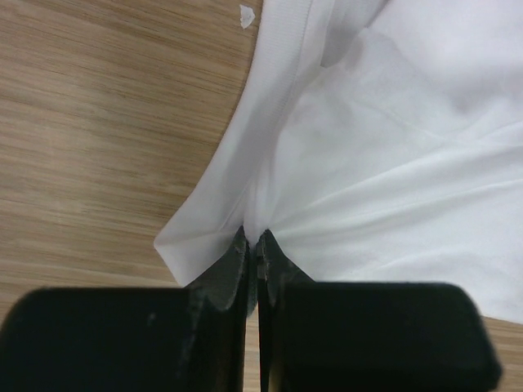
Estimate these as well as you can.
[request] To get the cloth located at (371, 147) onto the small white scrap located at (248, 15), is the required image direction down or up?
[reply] up
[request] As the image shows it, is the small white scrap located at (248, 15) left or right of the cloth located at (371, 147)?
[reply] left
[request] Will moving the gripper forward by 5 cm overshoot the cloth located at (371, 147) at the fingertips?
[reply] yes
